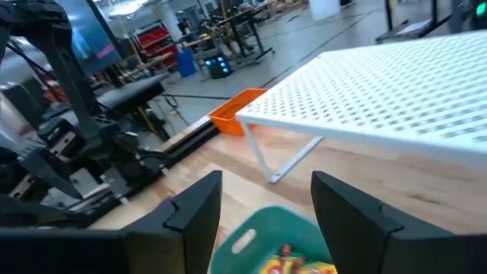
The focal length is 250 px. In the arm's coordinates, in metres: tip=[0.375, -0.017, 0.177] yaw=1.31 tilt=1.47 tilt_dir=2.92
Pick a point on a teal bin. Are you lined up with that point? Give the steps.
Teal bin: at (281, 227)
Where the gripper would land if it went straight down: (306, 262)
Error right in the image ≈ -0.030 m
Error up in the image ≈ 0.115 m
Image right, in the arm's axes = (cos(yaw), sin(yaw)) = (cos(1.31), sin(1.31)) = (0.258, 0.966)
Image up, in the arm's axes = (-sin(yaw), cos(yaw)) = (-0.966, 0.258)
Move = error right · image right + error up · image up = -0.030 · (0.258, 0.966) + 0.115 · (-0.966, 0.258) = (-0.119, 0.001) m
New position = tip + move = (0.375, -0.017) + (-0.119, 0.001) = (0.256, -0.016) m
Length of the move = √((-0.119)² + 0.001²) = 0.119 m
Lined up (within 0.02 m)? 0.119 ≥ 0.02, so no
